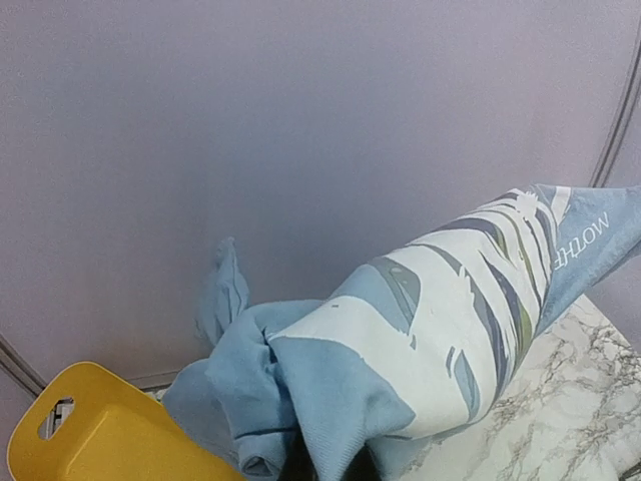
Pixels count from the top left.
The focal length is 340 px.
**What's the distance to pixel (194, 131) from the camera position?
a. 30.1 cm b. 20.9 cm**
a.

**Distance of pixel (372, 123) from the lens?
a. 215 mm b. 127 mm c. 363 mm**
c.

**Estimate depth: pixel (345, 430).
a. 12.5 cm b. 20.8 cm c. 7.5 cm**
c.

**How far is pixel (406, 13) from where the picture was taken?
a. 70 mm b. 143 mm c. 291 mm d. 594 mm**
c.

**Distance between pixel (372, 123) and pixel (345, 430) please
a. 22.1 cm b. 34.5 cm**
b.

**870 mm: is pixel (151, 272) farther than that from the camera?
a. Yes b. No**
b.

